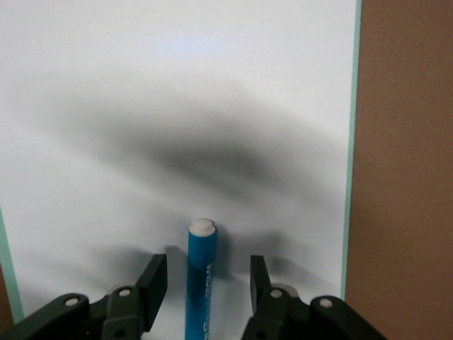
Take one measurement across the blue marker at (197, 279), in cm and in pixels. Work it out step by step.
Actual size: about 1.4 cm
Endpoints: (187, 279), (211, 279)
Apparent size = 211 - 187 = 24 px
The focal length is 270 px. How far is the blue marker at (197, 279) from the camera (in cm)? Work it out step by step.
Distance from the camera = focal length * actual size / apparent size = 270 * 1.4 / 24 = 15.8 cm
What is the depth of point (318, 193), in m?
0.164
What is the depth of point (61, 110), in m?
0.155
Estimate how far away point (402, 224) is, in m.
0.170
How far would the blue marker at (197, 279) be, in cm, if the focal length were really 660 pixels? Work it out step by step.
Distance from the camera = focal length * actual size / apparent size = 660 * 1.4 / 24 = 38.5 cm
